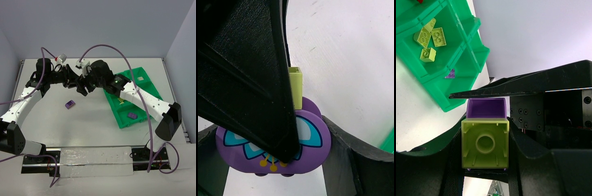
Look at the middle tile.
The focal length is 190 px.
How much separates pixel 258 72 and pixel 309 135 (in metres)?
0.04

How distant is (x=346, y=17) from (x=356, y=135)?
0.874 feet

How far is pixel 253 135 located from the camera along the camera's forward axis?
8.9 centimetres

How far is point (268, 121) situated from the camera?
8.7 centimetres

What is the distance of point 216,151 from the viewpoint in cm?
10.0

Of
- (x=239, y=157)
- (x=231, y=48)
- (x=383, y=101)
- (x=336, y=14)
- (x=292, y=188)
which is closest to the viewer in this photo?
(x=231, y=48)

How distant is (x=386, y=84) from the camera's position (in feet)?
1.33

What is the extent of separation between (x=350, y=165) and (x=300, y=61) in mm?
357

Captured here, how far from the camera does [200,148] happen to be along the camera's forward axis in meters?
0.08

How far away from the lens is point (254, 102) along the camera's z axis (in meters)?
0.08

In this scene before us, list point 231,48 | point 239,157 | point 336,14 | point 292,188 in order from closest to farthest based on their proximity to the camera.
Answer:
point 231,48, point 239,157, point 292,188, point 336,14

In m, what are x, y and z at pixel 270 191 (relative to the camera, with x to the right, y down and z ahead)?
(-0.053, 0.191, 0.375)

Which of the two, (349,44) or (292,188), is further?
(349,44)

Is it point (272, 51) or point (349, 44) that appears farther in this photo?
point (349, 44)

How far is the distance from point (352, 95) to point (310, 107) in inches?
11.79

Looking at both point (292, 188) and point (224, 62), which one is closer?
point (224, 62)

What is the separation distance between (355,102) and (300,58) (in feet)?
0.50

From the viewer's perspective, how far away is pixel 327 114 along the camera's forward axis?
0.40 metres

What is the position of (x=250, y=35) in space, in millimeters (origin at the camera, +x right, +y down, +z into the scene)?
(-19, -26, 75)

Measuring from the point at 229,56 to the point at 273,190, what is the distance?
36.2 cm

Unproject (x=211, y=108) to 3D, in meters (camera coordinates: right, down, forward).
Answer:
(-0.039, 0.005, 0.083)

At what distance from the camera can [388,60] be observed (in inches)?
16.25

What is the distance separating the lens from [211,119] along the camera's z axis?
0.08 metres
